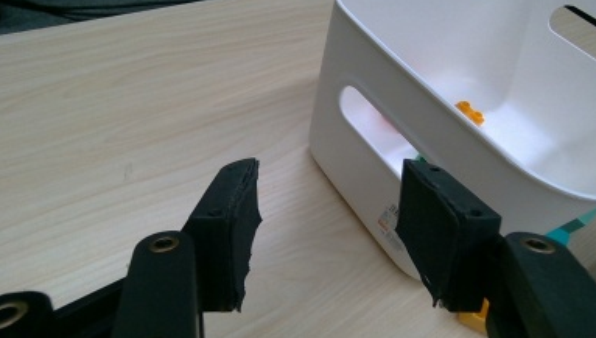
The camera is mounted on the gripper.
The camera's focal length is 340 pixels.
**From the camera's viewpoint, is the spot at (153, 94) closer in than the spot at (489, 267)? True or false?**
False

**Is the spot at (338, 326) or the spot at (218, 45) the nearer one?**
The spot at (338, 326)

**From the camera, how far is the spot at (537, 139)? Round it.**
35 centimeters

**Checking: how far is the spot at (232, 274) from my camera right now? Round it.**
8 centimeters

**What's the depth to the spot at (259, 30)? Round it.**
40 centimeters

